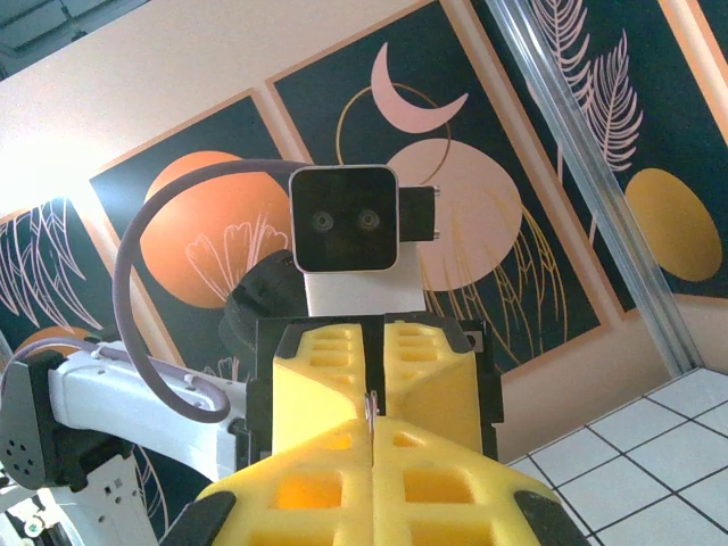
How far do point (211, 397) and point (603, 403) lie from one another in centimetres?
68.6

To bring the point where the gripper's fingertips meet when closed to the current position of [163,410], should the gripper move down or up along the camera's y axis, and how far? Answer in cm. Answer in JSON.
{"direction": "down", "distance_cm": 5.7}

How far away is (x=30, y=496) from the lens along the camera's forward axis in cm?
36.8

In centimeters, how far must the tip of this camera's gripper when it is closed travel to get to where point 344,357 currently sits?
3.7

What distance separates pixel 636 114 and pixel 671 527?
0.499 meters

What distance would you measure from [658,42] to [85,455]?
725 mm

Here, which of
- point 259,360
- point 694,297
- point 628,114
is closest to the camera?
point 259,360

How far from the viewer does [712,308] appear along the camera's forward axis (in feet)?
2.104

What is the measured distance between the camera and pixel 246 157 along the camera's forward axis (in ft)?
2.443

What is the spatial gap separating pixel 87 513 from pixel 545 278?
686 millimetres

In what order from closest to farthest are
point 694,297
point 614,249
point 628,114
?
point 628,114 → point 694,297 → point 614,249

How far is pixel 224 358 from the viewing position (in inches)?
29.76

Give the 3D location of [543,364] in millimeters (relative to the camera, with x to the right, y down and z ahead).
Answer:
(302, 146, 754)

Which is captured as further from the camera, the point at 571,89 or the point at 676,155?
the point at 571,89

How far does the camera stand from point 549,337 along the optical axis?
75.4cm

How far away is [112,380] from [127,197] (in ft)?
1.668

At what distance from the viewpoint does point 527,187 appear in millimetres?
747

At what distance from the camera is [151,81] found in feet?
2.420

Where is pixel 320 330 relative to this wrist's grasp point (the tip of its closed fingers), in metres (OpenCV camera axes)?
(-0.016, -0.017, 0.056)

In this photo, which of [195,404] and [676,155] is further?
[676,155]

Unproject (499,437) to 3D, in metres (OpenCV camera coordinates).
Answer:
(0.229, 0.268, 0.753)

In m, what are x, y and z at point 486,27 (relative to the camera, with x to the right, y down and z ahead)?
(0.202, -0.411, 0.734)

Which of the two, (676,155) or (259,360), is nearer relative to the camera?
(259,360)

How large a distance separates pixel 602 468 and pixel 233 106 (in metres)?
0.767

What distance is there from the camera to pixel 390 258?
0.591ft

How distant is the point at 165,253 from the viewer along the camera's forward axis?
751 mm

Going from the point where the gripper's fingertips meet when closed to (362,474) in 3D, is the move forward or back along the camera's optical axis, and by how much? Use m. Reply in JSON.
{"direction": "back", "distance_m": 0.025}
